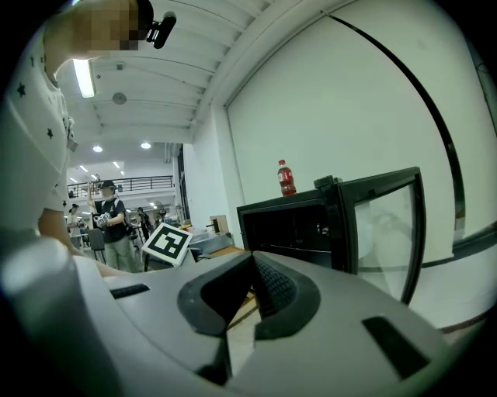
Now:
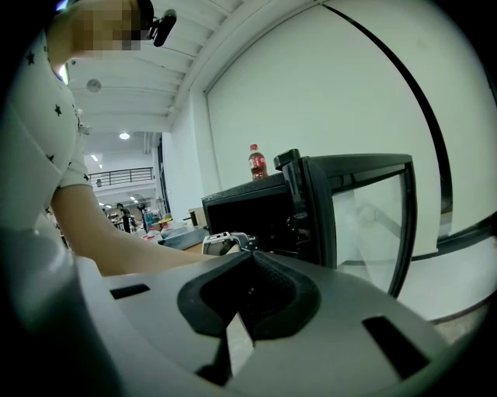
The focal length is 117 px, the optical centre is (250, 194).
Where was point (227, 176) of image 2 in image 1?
[249, 186]
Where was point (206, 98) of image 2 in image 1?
[226, 111]
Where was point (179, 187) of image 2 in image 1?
[201, 195]
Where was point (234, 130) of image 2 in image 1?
[255, 143]
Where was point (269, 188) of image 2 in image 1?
[303, 201]
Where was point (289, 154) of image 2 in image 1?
[326, 179]
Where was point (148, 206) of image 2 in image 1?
[167, 212]
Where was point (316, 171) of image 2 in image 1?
[346, 191]
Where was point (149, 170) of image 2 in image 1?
[169, 179]
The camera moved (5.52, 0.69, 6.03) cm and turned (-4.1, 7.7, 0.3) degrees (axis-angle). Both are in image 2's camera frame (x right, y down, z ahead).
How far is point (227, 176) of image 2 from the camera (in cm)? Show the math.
In image 1: (249, 186)
Lens distortion: small
With the camera's turn undone = (249, 186) rotated by (4.1, -7.7, -0.3) degrees = (233, 177)
Disparity in x = 233 - 227 = 6 px, too small to triangulate
Depth ≈ 119.9 cm
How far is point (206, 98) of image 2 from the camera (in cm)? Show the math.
In image 1: (226, 111)
Lens distortion: too large to triangulate
Depth ≈ 131.0 cm
